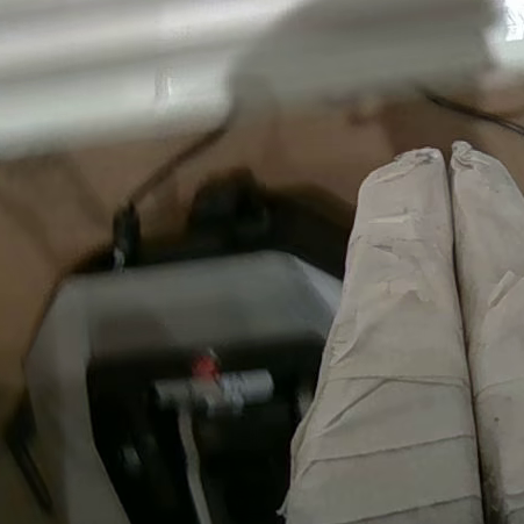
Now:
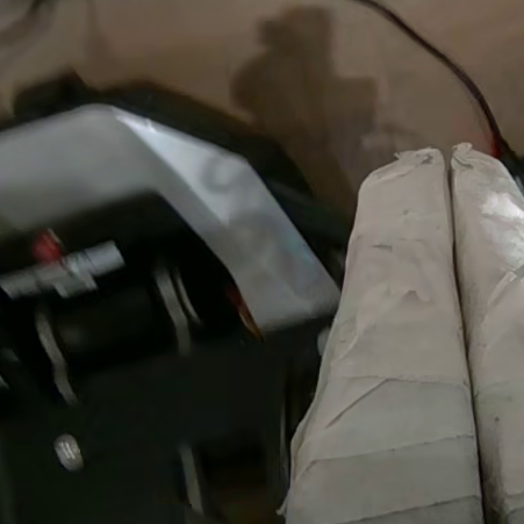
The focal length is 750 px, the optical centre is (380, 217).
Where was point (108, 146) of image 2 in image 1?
[280, 289]
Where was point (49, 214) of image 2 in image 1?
[212, 337]
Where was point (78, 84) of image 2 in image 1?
[251, 186]
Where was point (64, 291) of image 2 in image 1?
[212, 402]
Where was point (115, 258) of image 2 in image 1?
[267, 384]
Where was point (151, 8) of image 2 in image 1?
[334, 123]
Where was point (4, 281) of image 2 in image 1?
[159, 385]
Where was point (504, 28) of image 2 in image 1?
out of view
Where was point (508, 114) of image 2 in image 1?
out of view
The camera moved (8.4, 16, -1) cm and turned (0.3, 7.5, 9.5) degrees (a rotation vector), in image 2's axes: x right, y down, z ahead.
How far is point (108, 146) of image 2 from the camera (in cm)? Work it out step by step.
In image 1: (280, 289)
Lens distortion: small
Without the rotation = (280, 289) rotated by (-0.3, -7.5, -9.5) degrees = (192, 319)
Shift in y = 319 − 146 = 173 px
Pixels from centre = 319 − 217 = 102 px
Depth = (focal length × move down − pixels from centre × move ahead) ÷ shift = (750 × 16 − 102 × (-1)) ÷ 173 = (12000 − (-102)) ÷ 173 = 12102 ÷ 173 = 70.0 cm
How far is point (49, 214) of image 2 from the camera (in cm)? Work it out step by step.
In image 1: (212, 337)
Lens distortion: small
Without the rotation = (212, 337) rotated by (-0.3, -7.5, -9.5) degrees = (129, 381)
Shift in y = 381 − 214 = 167 px
Pixels from centre = 381 − 217 = 164 px
Depth = (focal length × move down − pixels from centre × move ahead) ÷ shift = (750 × 16 − 164 × (-1)) ÷ 167 = (12000 − (-164)) ÷ 167 = 12164 ÷ 167 = 72.8 cm
